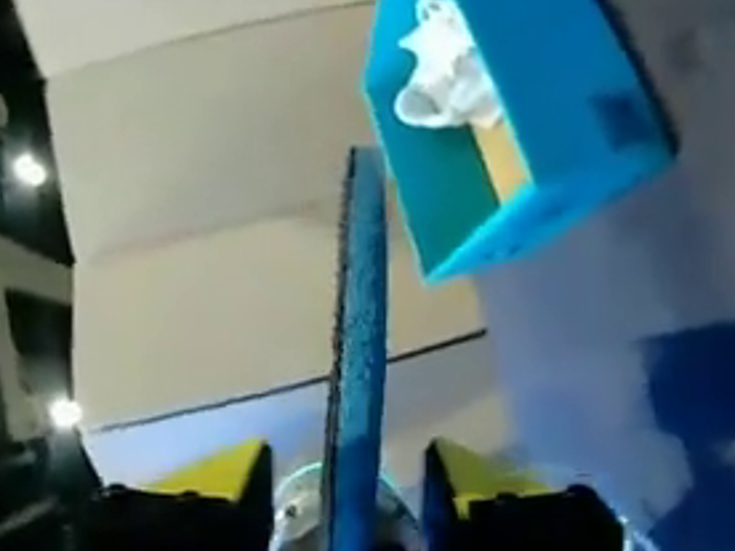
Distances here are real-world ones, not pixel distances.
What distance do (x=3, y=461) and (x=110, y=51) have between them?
4589 millimetres

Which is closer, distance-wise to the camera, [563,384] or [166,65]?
[563,384]

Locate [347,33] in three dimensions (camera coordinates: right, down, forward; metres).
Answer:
(-0.079, -1.010, 2.191)

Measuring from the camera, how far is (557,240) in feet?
2.099

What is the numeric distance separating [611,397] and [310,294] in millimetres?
1459

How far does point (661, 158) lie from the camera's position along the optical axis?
40.3 cm

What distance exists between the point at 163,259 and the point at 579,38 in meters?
1.929

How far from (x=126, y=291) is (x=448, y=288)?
120.0cm

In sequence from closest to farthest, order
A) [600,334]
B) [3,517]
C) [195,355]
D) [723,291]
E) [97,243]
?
1. [723,291]
2. [600,334]
3. [195,355]
4. [97,243]
5. [3,517]

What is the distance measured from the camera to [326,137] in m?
2.182

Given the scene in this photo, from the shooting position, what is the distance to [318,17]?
2176 mm

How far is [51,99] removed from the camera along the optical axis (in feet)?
6.655

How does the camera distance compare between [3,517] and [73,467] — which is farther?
[73,467]

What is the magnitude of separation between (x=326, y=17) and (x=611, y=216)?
6.551 ft

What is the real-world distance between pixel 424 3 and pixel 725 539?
2.034 ft

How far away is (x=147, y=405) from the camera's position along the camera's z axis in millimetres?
1745

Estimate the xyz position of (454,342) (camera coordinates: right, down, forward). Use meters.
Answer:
(0.294, 0.228, 1.888)

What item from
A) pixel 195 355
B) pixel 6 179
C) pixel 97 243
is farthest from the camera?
pixel 6 179

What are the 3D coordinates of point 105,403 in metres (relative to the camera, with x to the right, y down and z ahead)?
(-0.893, 0.452, 1.745)

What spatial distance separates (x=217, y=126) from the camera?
212.4 cm

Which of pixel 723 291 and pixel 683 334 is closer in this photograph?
pixel 723 291

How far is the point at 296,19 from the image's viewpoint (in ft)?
7.098

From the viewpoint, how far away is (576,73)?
0.402m
